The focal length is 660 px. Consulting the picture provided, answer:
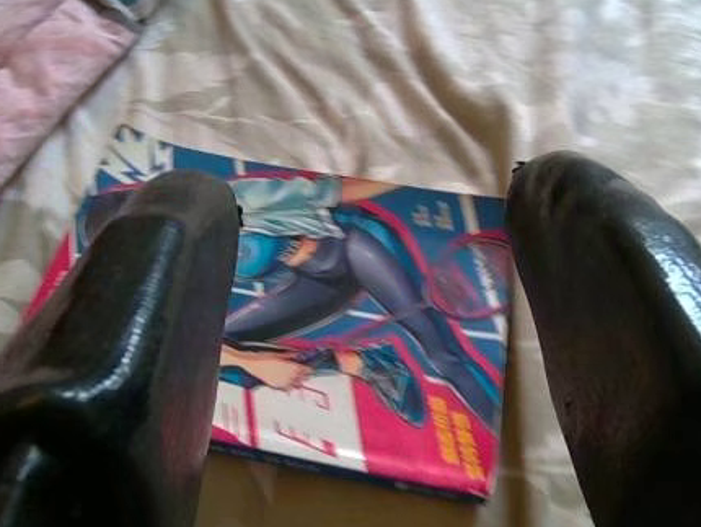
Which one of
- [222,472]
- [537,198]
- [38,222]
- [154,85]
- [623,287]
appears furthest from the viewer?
[154,85]

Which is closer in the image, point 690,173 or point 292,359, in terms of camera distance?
point 292,359

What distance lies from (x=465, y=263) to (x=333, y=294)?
6.7 centimetres

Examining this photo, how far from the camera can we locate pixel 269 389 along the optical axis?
0.28 m

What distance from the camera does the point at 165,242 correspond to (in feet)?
0.22

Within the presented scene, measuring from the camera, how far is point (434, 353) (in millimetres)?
291

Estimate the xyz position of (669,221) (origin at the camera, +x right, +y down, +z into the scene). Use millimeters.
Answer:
(34, -5, 69)

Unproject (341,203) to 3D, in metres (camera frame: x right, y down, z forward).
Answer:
(-0.005, -0.031, 0.335)

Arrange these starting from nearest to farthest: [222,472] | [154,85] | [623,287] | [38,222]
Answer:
[623,287] < [222,472] < [38,222] < [154,85]

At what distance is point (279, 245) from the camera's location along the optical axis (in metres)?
0.32

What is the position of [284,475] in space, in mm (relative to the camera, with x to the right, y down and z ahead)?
(-28, 88, 269)

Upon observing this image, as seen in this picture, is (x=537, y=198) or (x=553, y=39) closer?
(x=537, y=198)

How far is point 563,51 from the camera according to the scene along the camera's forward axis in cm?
43.9

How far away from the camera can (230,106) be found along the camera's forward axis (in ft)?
1.25

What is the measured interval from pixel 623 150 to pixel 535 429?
0.640 ft

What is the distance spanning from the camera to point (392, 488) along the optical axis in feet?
0.87

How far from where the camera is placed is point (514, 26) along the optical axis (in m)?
0.45

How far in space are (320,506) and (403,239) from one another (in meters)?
0.13

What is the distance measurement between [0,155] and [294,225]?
14.7 centimetres

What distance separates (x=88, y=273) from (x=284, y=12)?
1.333ft

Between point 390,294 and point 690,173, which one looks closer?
point 390,294

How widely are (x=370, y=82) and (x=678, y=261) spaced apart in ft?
1.18

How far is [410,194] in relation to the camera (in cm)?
33.6
